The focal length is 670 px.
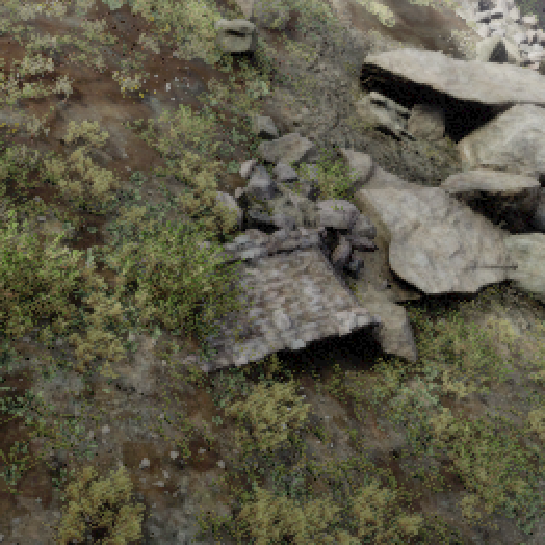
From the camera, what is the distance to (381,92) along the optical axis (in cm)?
1768

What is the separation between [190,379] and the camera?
879 cm

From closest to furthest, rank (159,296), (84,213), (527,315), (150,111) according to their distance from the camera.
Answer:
(159,296) → (84,213) → (150,111) → (527,315)

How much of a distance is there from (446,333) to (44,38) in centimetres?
893

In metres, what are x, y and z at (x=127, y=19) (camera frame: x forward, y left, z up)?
(14.09, 3.02, 5.05)

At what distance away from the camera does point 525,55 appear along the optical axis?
78.3 feet

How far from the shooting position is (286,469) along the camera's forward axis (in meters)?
8.58

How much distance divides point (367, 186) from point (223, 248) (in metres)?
5.24

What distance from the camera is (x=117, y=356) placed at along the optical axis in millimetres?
8348

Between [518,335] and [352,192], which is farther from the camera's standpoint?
[352,192]

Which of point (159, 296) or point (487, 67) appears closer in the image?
point (159, 296)

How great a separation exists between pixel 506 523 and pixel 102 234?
737 cm

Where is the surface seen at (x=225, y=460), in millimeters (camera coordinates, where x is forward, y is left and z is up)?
(8316, 625, -2455)

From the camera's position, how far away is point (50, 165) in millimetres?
10067

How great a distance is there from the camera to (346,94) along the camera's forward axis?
1724 centimetres

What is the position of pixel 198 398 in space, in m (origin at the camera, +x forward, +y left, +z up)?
(8.69, 1.01, -1.72)

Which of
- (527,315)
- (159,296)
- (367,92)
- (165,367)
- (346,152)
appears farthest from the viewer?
(367,92)

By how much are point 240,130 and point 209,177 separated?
7.35 feet

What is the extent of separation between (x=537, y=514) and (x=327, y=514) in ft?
11.7

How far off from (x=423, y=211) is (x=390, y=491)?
643cm

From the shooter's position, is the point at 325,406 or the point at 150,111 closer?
the point at 325,406

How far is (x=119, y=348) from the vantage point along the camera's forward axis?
27.4 feet

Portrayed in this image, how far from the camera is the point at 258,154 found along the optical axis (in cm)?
1323
